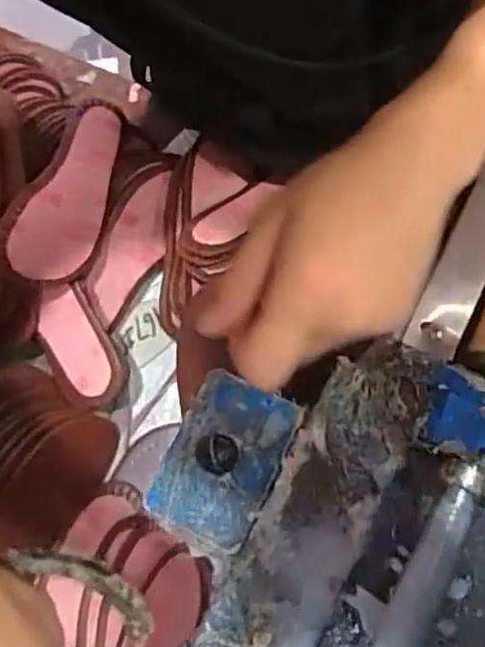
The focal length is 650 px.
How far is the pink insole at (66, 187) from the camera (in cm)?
60.3
